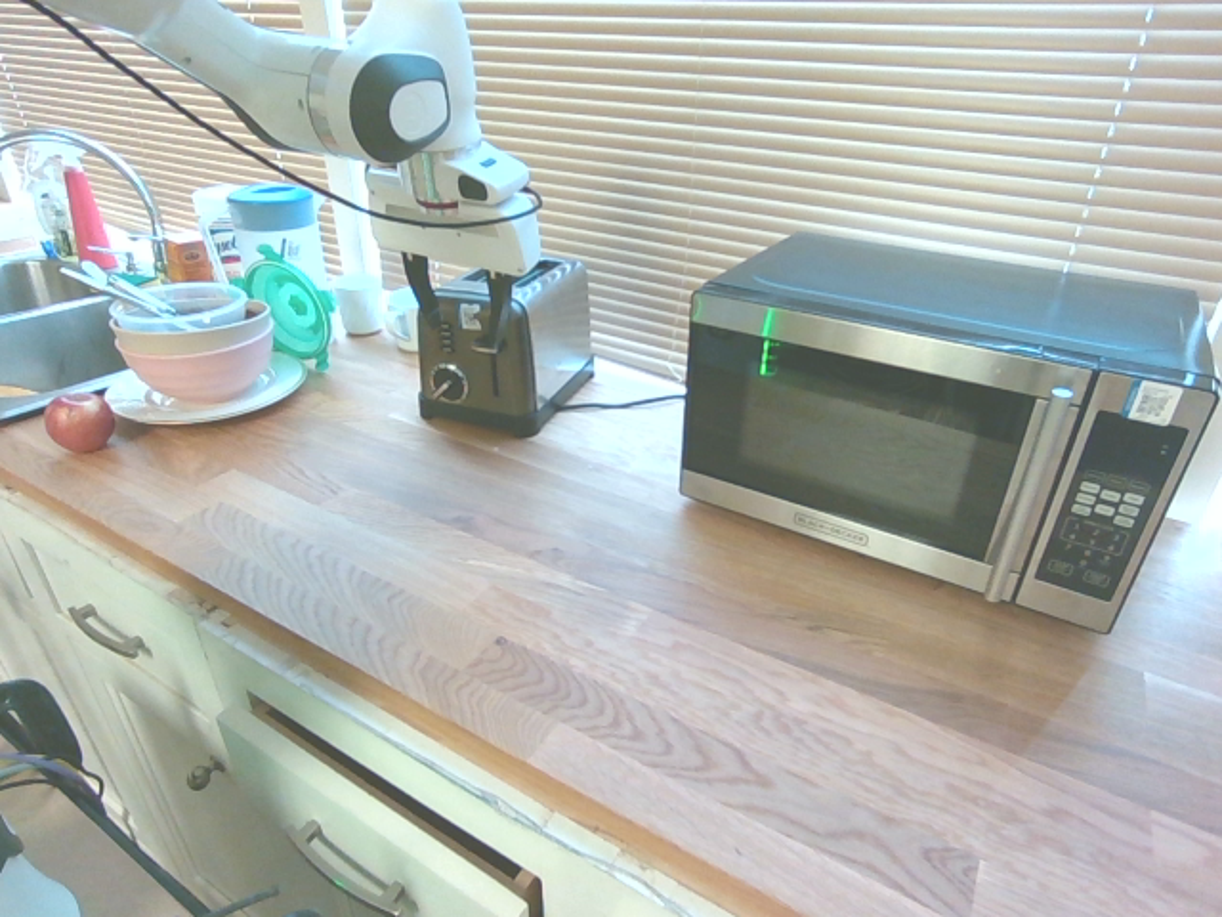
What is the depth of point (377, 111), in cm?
59.5
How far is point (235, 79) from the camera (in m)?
0.61
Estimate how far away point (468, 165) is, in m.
0.71
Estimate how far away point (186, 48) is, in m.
0.56
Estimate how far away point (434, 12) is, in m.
0.63
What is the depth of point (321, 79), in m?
0.59
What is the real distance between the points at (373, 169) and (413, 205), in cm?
6.2
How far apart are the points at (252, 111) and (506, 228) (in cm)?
23.2
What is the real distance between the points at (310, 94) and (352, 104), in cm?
4.2
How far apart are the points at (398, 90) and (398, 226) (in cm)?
21.0
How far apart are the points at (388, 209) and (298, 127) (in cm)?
16.8
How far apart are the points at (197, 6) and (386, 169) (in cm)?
23.3
